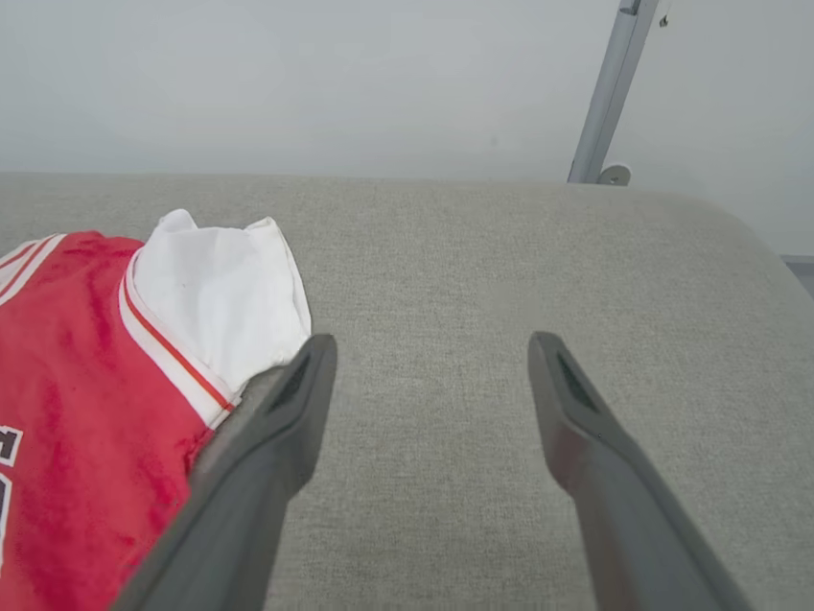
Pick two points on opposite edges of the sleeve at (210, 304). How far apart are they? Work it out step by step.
Actual size ≈ 10.6 cm
Opposite edges: (150, 354), (285, 242)
Size in the image = √((285 − 150)² + (354 − 242)²) = 175 px
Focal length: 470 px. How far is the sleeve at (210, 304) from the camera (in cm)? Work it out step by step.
Distance from the camera = focal length × actual size ÷ size in the image = 470 × 10.6 ÷ 175 = 28.5 cm
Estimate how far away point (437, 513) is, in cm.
21.9
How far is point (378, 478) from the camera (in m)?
0.23
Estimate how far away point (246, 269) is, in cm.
29.7
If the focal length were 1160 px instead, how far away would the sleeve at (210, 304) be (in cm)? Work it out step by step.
Distance from the camera = focal length × actual size ÷ size in the image = 1160 × 10.6 ÷ 175 = 70.3 cm
